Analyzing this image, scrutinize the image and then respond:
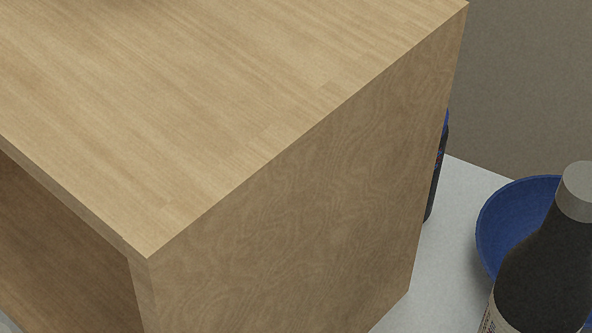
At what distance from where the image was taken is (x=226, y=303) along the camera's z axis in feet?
1.401

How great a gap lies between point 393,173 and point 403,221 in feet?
0.239

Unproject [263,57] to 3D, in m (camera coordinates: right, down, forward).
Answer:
(-0.016, -0.056, 0.429)

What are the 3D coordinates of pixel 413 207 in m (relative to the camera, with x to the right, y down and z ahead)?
(0.080, 0.028, 0.574)

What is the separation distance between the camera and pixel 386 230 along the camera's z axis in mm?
557

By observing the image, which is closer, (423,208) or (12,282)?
(423,208)

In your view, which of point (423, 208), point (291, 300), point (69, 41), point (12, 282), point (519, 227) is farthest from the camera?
point (519, 227)

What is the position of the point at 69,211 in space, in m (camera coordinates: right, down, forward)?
(-0.190, 0.038, 0.705)

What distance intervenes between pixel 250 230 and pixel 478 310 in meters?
0.320

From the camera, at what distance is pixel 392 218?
553 mm

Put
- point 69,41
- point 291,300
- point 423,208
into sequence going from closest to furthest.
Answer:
point 69,41
point 291,300
point 423,208

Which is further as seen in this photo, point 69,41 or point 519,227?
point 519,227

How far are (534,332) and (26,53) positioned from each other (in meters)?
0.336

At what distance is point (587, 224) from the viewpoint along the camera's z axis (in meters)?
0.456

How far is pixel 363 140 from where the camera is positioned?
45.0cm

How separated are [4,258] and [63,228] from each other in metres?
0.051

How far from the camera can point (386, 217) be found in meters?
0.543

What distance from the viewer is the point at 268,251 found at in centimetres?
43.2

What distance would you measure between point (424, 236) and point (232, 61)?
13.31 inches

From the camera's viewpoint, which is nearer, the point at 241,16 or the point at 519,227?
the point at 241,16

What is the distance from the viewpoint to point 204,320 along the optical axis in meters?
0.418

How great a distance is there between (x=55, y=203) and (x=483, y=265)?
0.355 m

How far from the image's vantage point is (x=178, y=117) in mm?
400
